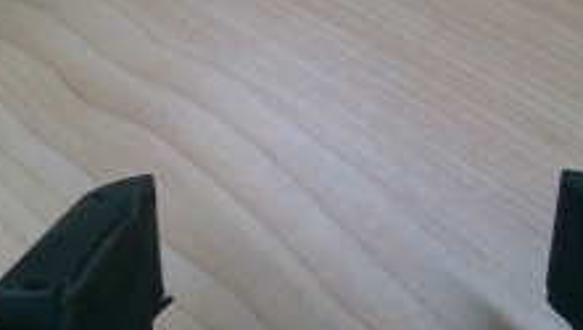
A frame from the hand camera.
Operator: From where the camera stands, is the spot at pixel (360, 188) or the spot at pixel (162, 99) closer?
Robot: The spot at pixel (360, 188).
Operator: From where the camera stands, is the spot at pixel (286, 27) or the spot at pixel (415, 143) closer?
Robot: The spot at pixel (415, 143).
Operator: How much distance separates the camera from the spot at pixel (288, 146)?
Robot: 14.3 cm.
